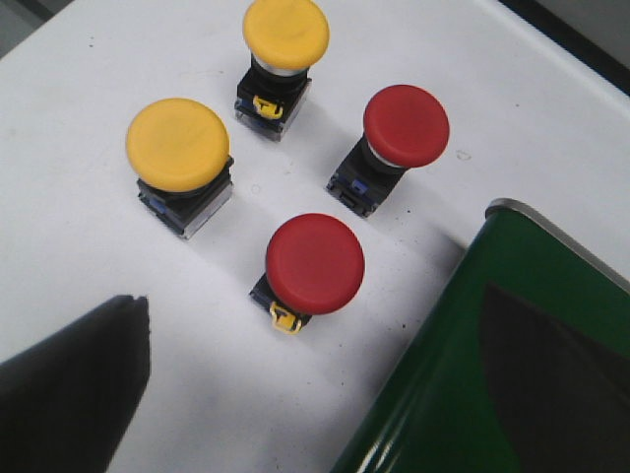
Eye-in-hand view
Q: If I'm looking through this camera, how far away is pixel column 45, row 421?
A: 6.7 cm.
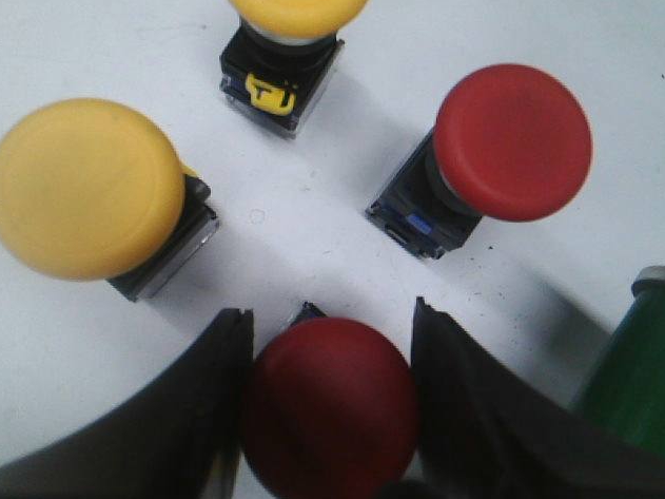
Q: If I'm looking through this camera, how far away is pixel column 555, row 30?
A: 21.2 cm.
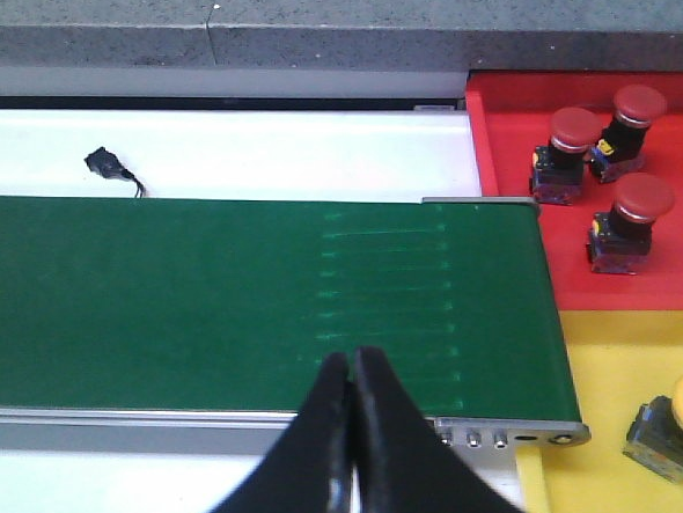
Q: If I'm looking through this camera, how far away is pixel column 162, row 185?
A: 49.7 cm.
